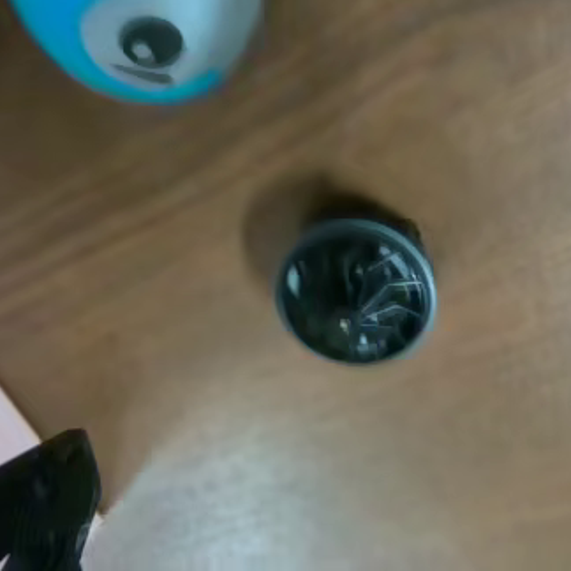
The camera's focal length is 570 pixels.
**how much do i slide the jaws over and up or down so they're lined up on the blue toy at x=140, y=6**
About 5.0 centimetres to the left and 6.8 centimetres up.

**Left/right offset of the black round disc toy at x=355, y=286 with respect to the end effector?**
It comes to 0.6 centimetres to the left.

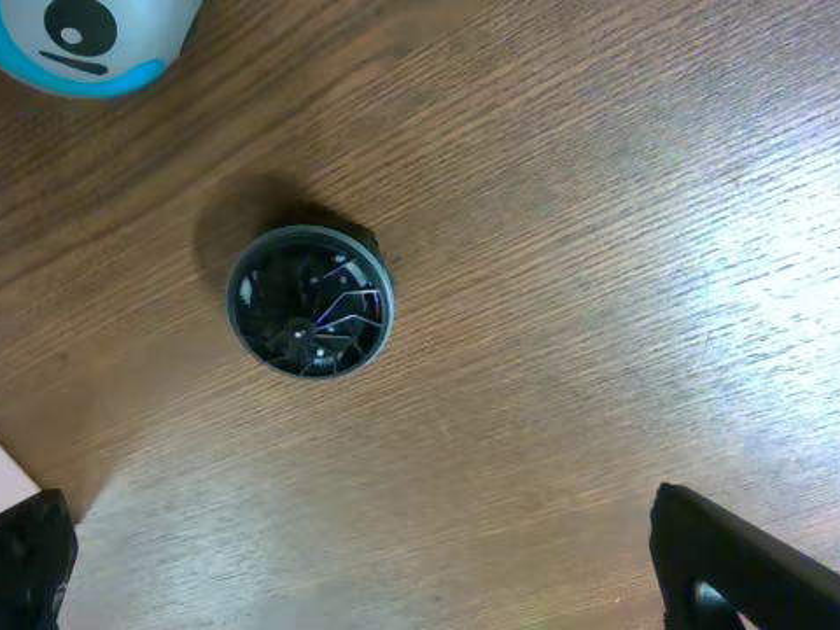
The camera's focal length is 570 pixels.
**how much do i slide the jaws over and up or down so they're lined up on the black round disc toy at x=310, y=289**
About 1.1 centimetres to the left and 0.7 centimetres up.

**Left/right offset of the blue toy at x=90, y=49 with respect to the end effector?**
It comes to 5.6 centimetres to the left.

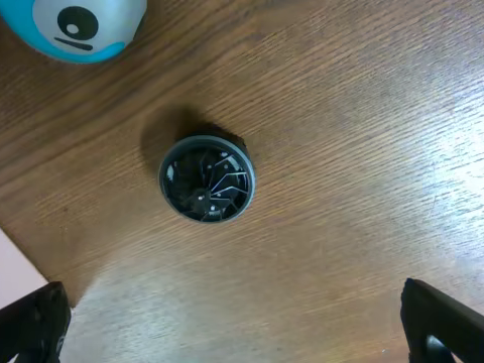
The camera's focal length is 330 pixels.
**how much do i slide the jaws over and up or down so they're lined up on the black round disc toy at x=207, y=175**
About 1.0 centimetres to the left and 0.2 centimetres up.

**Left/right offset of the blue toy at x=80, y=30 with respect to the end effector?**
It comes to 5.5 centimetres to the left.

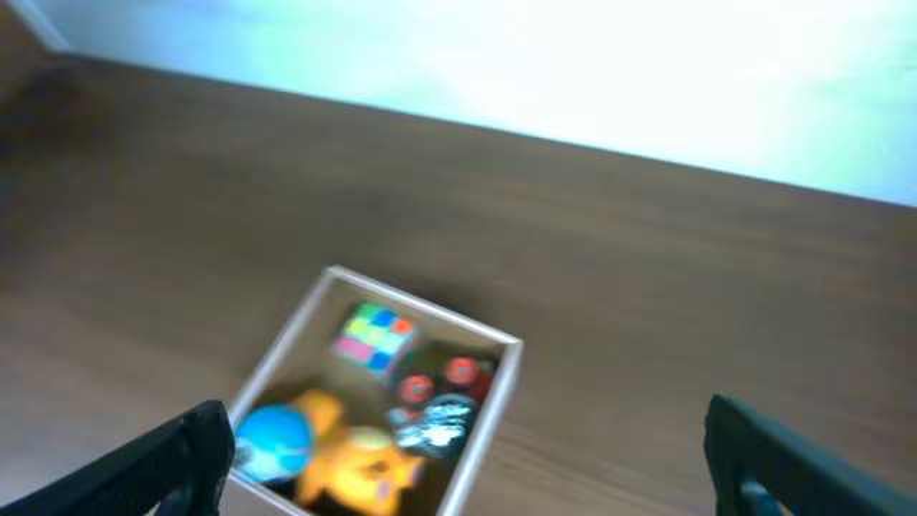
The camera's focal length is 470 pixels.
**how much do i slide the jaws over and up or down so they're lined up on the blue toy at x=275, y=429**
About 13.8 centimetres to the left and 19.7 centimetres down.

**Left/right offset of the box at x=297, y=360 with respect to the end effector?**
It comes to 14.5 centimetres to the left.

